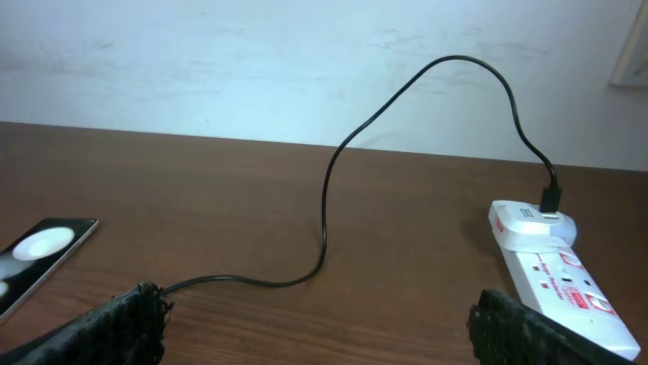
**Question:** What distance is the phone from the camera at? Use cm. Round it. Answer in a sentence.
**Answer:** It's about 36 centimetres away.

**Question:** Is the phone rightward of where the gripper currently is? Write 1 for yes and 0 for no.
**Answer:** 0

